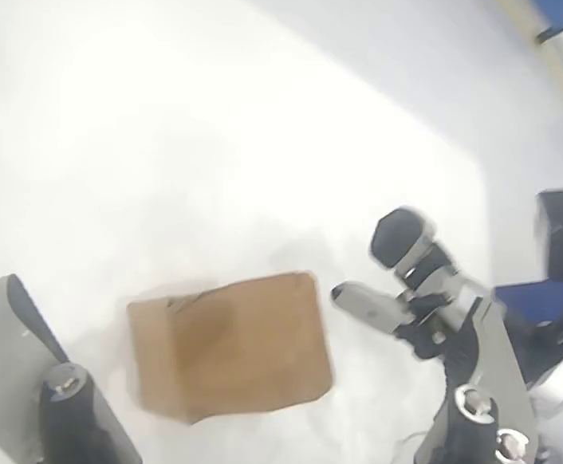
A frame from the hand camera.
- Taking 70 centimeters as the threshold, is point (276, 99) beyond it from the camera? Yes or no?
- no
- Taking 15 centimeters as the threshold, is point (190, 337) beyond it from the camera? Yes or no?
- yes
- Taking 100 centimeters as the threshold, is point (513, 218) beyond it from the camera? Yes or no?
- yes
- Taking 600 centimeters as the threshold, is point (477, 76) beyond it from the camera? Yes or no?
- no
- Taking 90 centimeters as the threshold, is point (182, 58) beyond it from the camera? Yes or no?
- no
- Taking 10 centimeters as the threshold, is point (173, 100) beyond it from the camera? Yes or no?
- yes
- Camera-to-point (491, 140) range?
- Depth: 251.1 centimeters.
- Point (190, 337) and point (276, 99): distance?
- Best guess: 29.0 centimeters.
